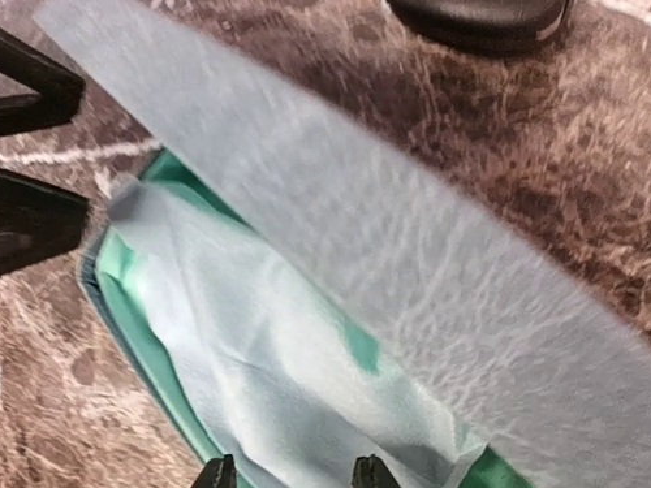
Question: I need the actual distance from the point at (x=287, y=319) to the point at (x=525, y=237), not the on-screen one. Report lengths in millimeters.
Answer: 68 mm.

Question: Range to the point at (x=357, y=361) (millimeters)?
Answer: 104 mm.

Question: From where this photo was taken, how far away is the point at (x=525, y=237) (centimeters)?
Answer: 11.6 cm.

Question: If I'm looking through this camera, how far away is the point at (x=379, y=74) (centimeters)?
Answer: 14.5 cm.

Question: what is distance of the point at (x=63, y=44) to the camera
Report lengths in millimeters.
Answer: 72 mm.

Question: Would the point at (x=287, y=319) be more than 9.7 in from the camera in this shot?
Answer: No.

